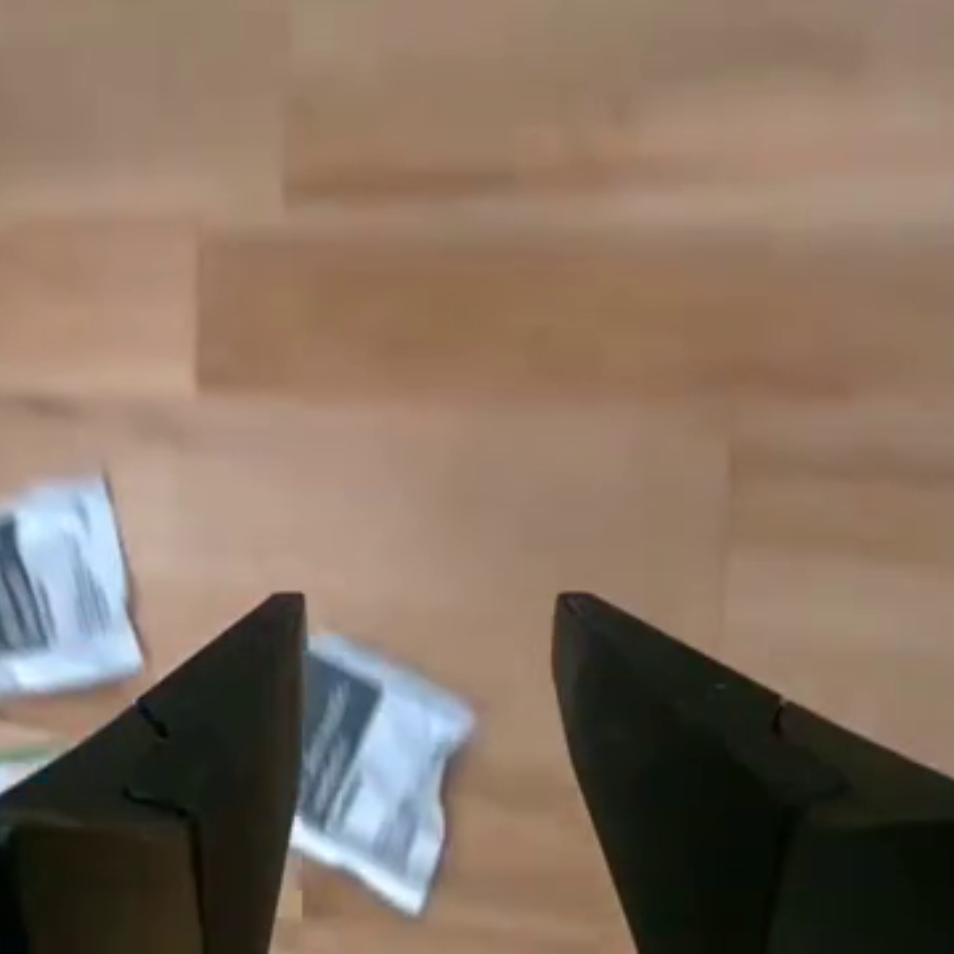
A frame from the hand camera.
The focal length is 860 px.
The white printed sachet near (388, 727) — how much sideways and how much up or down to line up? (Unit: cm) -> 0.5 centimetres to the left, 6.2 centimetres down
What is the projected distance from the fingertips to the white printed sachet near (388, 727) along the approach direction? (Unit: cm) -> approx. 6.1 centimetres
